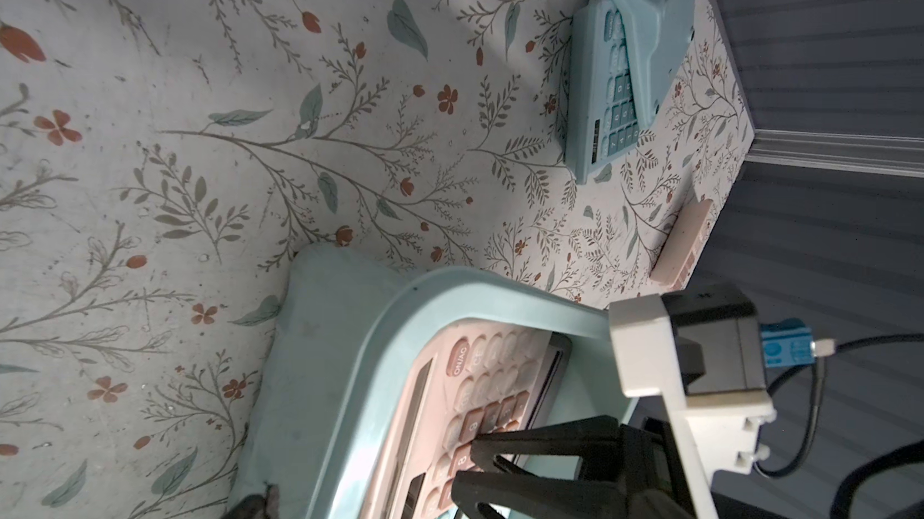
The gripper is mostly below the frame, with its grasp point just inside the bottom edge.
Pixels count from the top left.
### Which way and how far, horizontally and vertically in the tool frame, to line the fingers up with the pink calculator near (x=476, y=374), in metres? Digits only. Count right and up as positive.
[+0.015, -0.030]

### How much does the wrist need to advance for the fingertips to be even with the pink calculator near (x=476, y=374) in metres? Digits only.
0.093

